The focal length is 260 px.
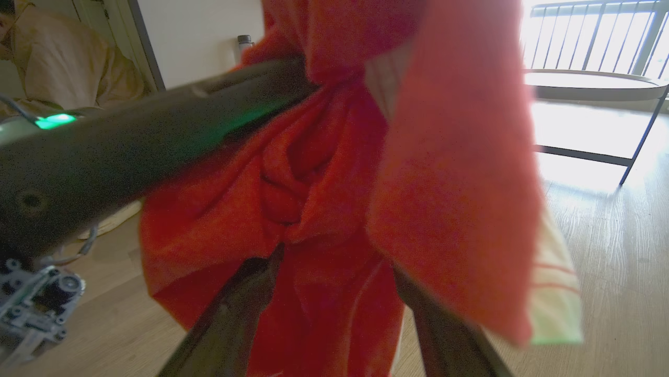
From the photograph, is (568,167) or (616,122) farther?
(616,122)

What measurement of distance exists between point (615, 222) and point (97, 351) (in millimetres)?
1684

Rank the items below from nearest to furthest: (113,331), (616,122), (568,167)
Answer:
(113,331) < (568,167) < (616,122)

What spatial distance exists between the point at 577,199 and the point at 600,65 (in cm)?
238.2

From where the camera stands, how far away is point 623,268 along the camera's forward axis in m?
0.725

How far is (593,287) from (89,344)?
135.9cm

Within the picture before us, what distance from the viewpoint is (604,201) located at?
3.384ft

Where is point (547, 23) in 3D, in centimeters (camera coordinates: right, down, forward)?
(211.2, -161.2, 245.8)

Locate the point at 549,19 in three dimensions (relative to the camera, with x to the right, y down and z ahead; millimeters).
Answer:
(2112, -1641, 2435)

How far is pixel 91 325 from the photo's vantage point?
66.5 cm

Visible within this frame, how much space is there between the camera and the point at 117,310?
27.59 inches

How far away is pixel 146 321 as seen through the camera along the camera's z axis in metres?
0.687

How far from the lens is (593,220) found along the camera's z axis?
0.932 m

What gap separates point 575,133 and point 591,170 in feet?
1.988

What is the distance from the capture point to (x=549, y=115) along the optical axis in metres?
2.108

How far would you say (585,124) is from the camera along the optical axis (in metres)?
1.845

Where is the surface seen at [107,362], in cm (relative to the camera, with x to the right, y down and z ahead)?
(-54.5, 42.1, 59.0)

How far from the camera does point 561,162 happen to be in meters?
1.365

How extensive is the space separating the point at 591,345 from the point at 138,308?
114.7 centimetres

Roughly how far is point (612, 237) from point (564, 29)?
8.725ft

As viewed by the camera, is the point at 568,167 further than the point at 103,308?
Yes

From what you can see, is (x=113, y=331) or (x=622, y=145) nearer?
(x=113, y=331)

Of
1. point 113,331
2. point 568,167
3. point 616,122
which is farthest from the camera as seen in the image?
point 616,122
